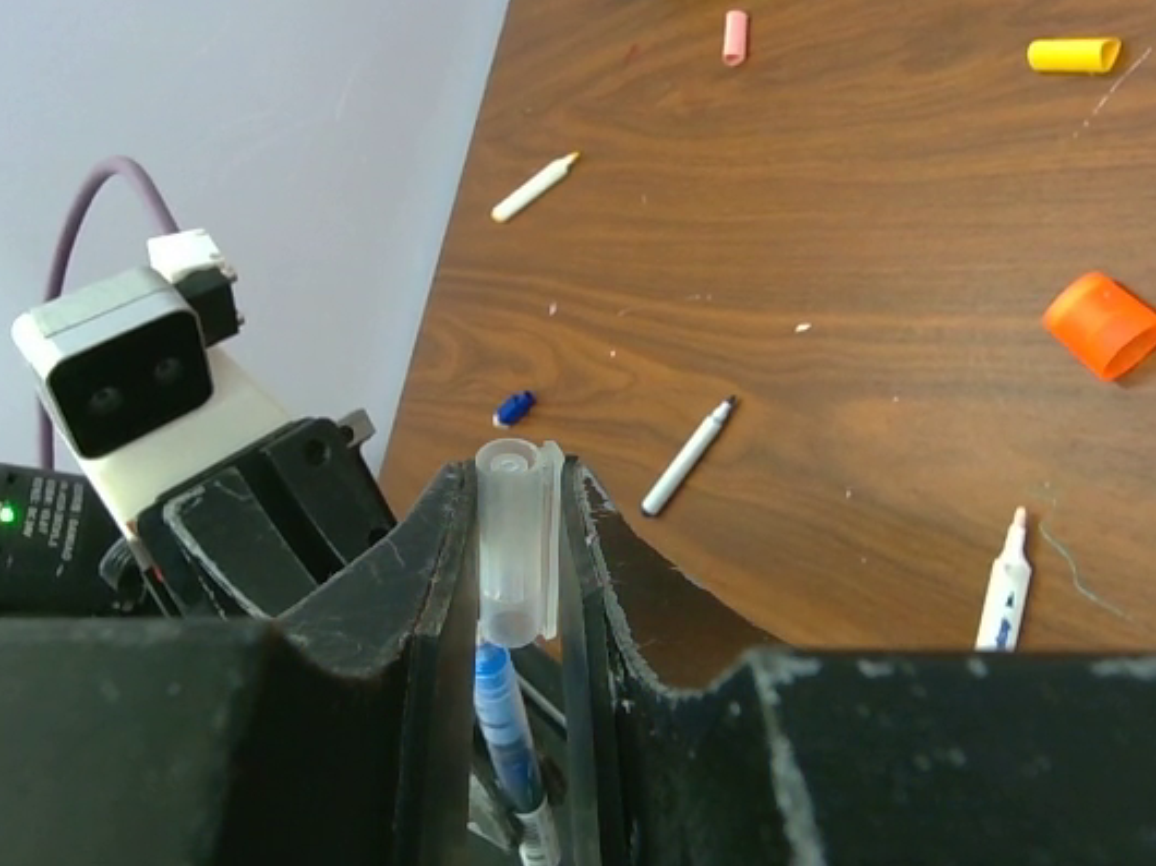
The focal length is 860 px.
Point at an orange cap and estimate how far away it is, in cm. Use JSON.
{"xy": [1109, 330], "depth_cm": 29.3}
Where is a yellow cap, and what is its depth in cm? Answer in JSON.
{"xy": [1065, 53], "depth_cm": 33.3}
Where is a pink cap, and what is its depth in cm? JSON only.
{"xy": [736, 25], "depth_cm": 51.0}
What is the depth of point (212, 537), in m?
0.227
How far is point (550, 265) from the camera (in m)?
0.644
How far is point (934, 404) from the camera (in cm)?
35.8
